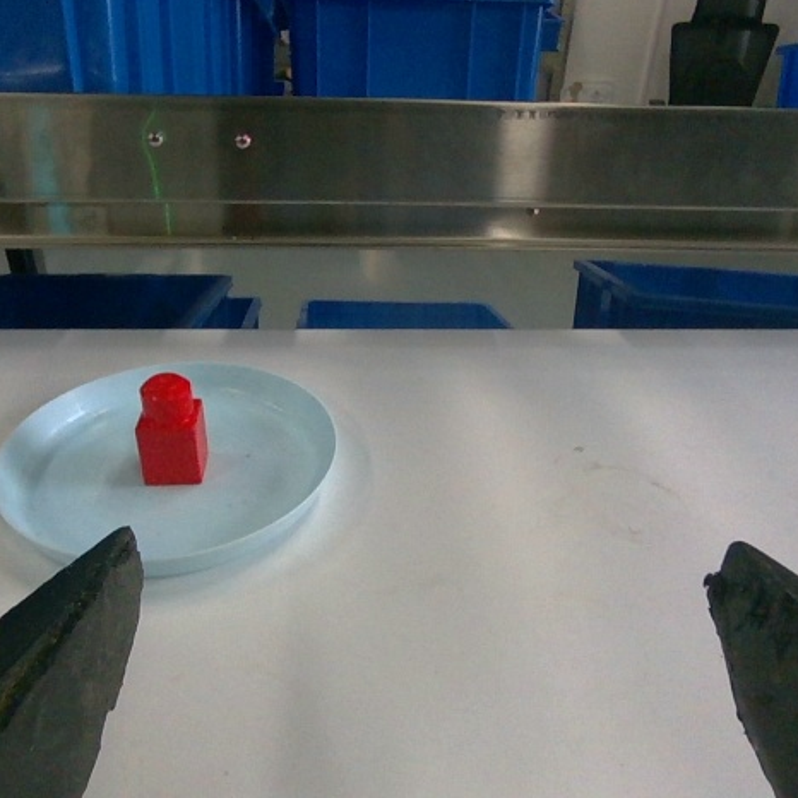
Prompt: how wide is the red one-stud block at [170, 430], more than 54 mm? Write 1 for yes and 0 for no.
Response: 0

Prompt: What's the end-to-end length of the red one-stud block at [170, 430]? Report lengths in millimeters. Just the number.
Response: 60

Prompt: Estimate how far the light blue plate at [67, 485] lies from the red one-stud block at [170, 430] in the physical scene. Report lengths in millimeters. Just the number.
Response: 70

